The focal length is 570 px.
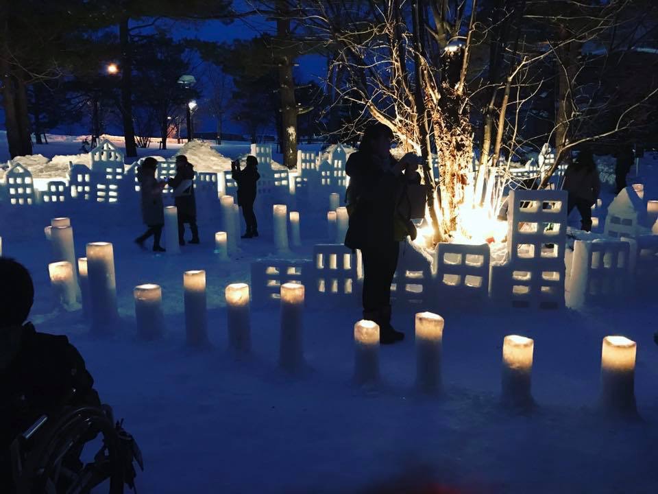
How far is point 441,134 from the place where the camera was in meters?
5.98

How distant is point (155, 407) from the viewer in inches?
131

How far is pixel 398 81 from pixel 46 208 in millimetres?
6416

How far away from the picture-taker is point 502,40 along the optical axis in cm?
583

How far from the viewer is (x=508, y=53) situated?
675 cm

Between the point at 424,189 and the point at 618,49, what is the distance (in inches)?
139

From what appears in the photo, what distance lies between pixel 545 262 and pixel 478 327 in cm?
90

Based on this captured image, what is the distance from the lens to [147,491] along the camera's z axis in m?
2.53

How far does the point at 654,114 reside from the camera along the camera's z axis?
56.8ft

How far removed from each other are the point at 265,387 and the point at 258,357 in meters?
0.48

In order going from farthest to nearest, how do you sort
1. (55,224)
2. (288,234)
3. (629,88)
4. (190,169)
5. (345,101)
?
(345,101), (629,88), (288,234), (190,169), (55,224)

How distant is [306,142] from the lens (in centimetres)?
4278

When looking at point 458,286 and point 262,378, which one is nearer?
point 262,378

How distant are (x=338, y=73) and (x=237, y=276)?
118 inches

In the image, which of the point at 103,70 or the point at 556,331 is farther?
the point at 103,70

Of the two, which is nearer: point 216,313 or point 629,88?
point 216,313

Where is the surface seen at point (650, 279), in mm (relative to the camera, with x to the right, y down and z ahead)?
(2979, 301, 5320)

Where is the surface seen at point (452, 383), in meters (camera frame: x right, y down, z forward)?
(0.78, 0.86, 3.64)

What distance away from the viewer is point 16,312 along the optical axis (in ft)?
6.35

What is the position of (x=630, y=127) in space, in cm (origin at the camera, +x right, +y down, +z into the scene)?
(316, -125, 602)

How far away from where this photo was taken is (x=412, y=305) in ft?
16.6

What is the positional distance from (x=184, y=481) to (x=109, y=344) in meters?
2.05

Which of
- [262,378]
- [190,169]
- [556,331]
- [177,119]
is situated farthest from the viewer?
[177,119]
